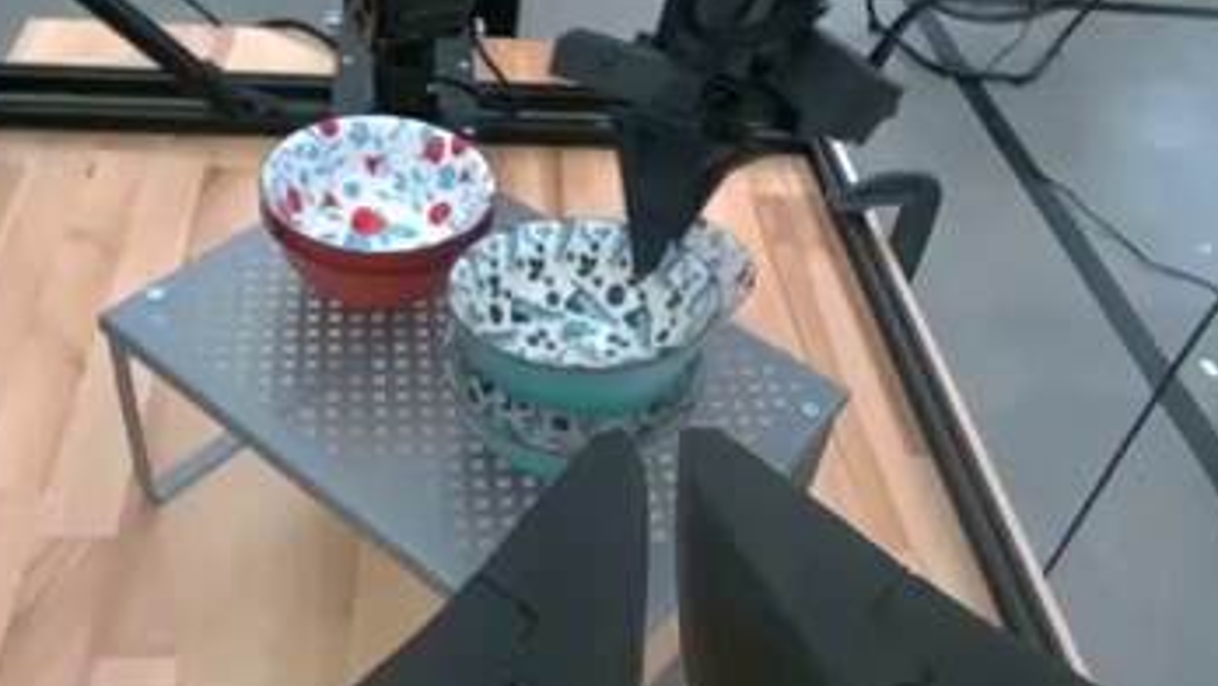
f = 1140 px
Is the top red bowl at pixel (376, 183) too wide for gripper fingers that max out at 7 inches? -> no
Going by the photo, to move the top red bowl at pixel (376, 183) to where the teal mini bowl at pixel (579, 330) is, would you go right or left? -> right
Is the teal mini bowl at pixel (579, 330) too wide to go between the gripper's fingers at their full opening of 3 inches? -> yes
